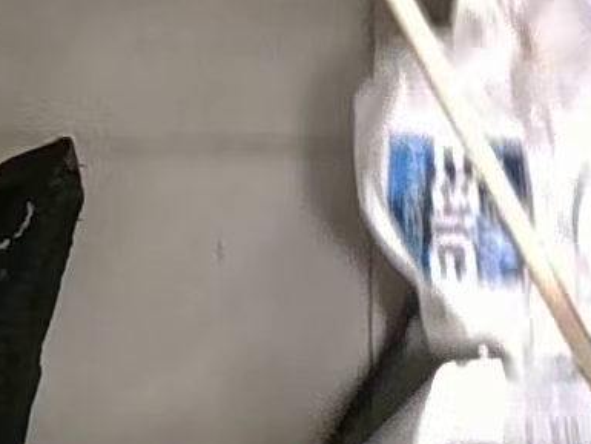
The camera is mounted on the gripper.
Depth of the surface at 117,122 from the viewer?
Approx. 1.38 meters.
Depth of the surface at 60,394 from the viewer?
Approx. 1.37 meters.
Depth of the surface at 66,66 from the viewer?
Approx. 1.38 meters.
